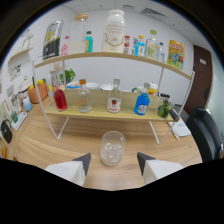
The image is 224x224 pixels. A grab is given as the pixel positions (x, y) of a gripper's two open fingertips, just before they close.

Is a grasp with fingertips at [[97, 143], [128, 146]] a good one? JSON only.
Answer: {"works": true}

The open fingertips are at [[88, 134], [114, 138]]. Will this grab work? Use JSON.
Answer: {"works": false, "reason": "finger_hits_object"}

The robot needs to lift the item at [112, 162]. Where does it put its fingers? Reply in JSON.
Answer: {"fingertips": [[98, 142], [127, 147]]}

